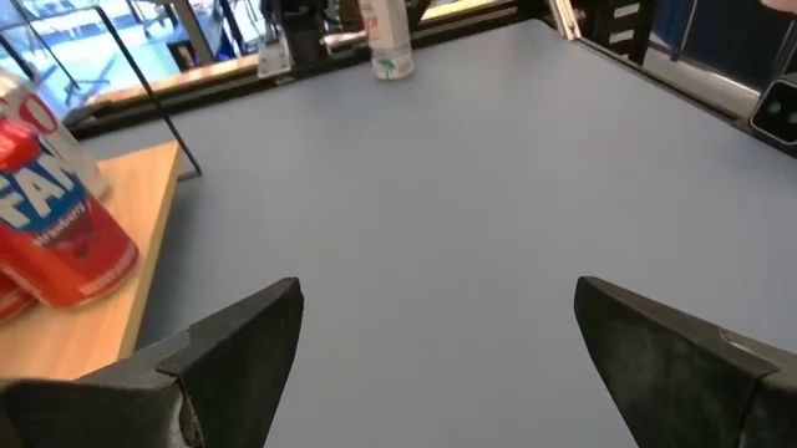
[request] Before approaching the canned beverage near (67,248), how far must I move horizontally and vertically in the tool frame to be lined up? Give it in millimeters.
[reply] Left 219 mm, down 40 mm.
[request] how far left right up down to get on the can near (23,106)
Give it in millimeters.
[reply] Left 303 mm, up 40 mm.
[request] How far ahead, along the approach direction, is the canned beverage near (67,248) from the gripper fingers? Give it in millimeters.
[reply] ~132 mm.
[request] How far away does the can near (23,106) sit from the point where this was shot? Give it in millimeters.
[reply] ~307 mm.
